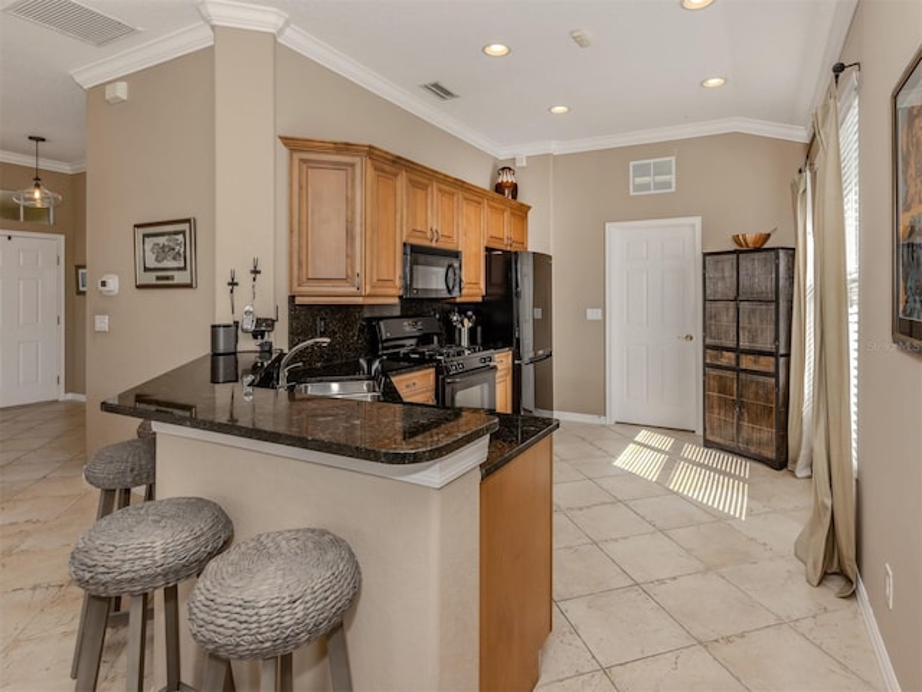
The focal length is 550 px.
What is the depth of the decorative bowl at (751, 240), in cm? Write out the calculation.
Edge pixels: (731, 238), (771, 236)
Actual span ~ 32.3 cm
Span in the image = sqrt((771 - 731)**2 + (238 - 236)**2) = 40 px
Distance from the camera = focal length * actual span / span in the image = 550 * 32.3 / 40 = 444.1 cm
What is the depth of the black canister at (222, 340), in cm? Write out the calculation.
Edge pixels: (224, 323), (224, 355)
Actual span ~ 18.1 cm
Span in the image = 355 - 323 = 32 px
Distance from the camera = focal length * actual span / span in the image = 550 * 18.1 / 32 = 311.1 cm
